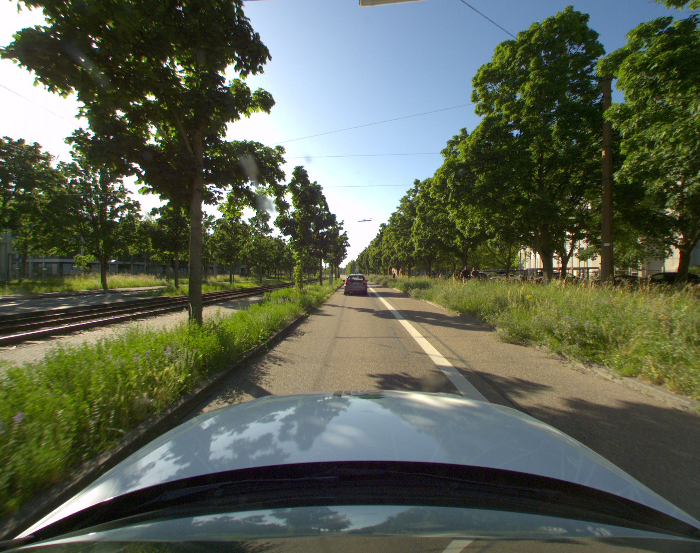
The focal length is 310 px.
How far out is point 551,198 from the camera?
1836cm

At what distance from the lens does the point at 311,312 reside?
1248 cm

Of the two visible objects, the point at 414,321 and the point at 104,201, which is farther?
the point at 104,201

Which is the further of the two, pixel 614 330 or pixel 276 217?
pixel 276 217

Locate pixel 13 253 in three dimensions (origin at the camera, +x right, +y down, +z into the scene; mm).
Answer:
(-41353, -2845, 38985)

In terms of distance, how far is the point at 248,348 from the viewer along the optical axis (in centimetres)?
554

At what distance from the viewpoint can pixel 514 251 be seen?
125ft

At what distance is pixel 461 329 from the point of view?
8.28m

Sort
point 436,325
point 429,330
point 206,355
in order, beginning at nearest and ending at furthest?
point 206,355
point 429,330
point 436,325

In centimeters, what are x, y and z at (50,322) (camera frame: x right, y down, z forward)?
(-982, 149, 1040)

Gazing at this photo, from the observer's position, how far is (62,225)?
2519 cm

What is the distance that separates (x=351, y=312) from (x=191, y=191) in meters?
7.57

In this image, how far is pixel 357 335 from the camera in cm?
776

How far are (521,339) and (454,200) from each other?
42.0 feet

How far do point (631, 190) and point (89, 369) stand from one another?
2151 centimetres

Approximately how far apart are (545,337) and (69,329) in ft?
41.1

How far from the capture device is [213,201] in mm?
6406

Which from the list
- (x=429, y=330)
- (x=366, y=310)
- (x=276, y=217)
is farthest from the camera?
(x=276, y=217)

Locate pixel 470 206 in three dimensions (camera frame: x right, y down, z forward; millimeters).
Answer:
(7281, -4148, 18479)

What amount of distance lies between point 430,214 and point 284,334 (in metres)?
23.7

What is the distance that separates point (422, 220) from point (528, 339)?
78.0ft

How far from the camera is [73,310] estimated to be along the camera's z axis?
1365 cm
